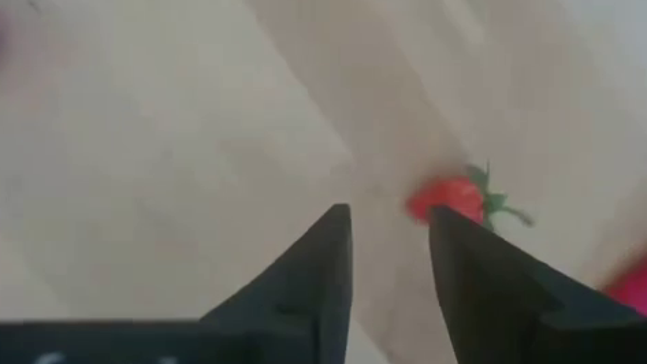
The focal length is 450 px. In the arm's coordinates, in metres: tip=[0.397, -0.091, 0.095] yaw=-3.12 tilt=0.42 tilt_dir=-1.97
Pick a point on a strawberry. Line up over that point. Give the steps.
Strawberry: at (458, 192)
Where the gripper would land: (334, 201)
Gap right in the picture ≈ 0.052 m
Gap up in the picture ≈ 0.005 m
Picture right, in the arm's axes = (cos(yaw), sin(yaw)) = (cos(-3.12), sin(-3.12)) = (-1.000, -0.022)
Picture up, in the arm's axes = (-sin(yaw), cos(yaw)) = (0.022, -1.000)
Move = gap right * picture right + gap up * picture up = 0.052 * (-1.000, -0.022) + 0.005 * (0.022, -1.000) = (-0.052, -0.006) m
Goal = tip + move = (0.397, -0.091) + (-0.052, -0.006) = (0.345, -0.097) m
Distance to move = sqrt((-0.052)^2 + (-0.006)^2) = 0.052 m
Already lined up (within 0.02 m)? 0.052 >= 0.02, so no
